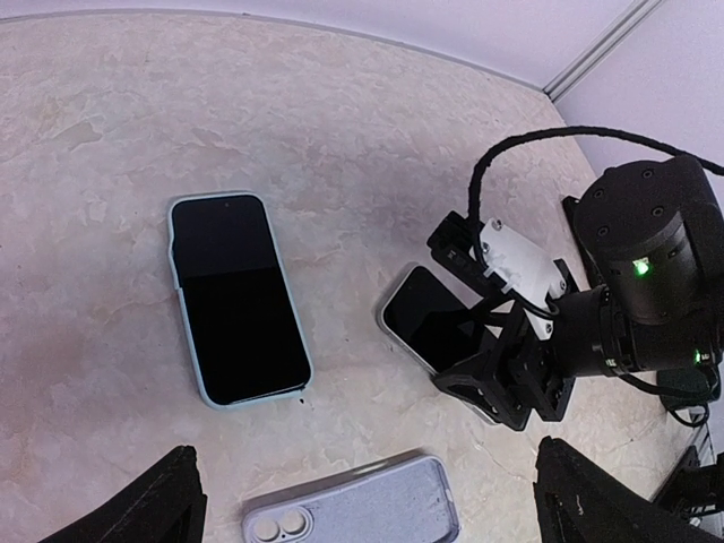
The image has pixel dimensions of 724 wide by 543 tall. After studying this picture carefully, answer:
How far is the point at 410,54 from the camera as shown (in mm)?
515

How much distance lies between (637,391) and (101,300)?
23.68 inches

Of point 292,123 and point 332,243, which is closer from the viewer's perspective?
point 332,243

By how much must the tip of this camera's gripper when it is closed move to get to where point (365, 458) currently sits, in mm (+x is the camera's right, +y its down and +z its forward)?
(0, 79, 163)

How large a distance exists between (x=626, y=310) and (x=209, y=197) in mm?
274

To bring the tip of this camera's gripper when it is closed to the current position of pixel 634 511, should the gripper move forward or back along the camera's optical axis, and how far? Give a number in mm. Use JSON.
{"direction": "back", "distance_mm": 40}

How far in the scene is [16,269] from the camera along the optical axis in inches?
7.77

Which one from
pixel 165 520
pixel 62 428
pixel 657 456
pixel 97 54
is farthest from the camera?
pixel 657 456

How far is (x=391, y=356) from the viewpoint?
30.1cm

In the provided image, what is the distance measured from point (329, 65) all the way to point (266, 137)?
0.157 m

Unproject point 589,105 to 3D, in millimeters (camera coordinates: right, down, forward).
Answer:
(477, -350, 699)

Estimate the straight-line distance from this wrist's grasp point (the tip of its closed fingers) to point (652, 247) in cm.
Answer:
13.7

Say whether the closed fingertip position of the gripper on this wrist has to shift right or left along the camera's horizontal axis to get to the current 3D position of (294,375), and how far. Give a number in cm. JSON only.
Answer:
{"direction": "left", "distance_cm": 4.5}

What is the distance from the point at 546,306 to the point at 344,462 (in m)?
0.166

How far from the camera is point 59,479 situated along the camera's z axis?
16.4 centimetres

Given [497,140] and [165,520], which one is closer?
[165,520]

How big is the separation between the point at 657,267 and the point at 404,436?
208 millimetres

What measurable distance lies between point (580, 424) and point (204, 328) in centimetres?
37.8

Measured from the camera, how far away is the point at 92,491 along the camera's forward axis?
0.561 feet

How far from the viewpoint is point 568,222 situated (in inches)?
20.17

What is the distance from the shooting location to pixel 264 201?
0.307 meters

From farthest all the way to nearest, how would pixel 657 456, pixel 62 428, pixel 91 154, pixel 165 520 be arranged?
pixel 657 456 → pixel 91 154 → pixel 62 428 → pixel 165 520

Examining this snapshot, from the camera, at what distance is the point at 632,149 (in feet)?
2.062

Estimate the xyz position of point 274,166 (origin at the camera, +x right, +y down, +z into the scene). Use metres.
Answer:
(-0.076, -0.089, 0.326)

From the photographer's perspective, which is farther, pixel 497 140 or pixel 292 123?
pixel 497 140

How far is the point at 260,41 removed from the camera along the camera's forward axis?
391 millimetres

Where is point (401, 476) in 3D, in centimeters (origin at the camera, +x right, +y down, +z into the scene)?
(2.7, 14.6, 26.0)
